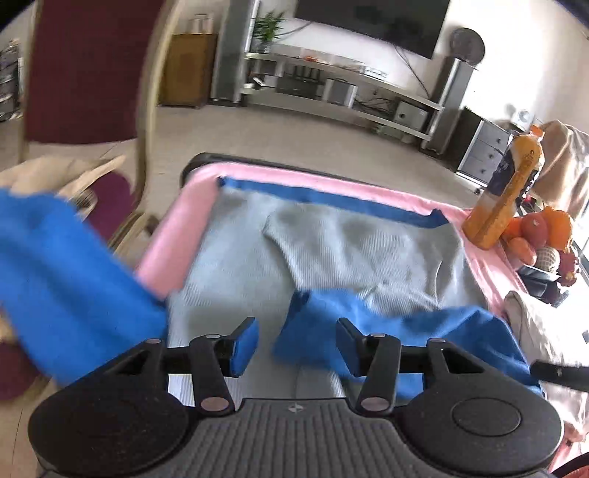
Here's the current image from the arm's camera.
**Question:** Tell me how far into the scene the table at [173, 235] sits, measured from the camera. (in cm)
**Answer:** 32.8 cm.

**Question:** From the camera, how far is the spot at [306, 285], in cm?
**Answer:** 31.5 cm.

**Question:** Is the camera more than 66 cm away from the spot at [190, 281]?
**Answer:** No.

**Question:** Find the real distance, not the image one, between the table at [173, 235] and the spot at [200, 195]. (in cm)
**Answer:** 9.8 cm.

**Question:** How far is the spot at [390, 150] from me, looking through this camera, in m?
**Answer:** 1.953 m.

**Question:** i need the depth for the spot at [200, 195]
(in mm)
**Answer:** 399 mm.

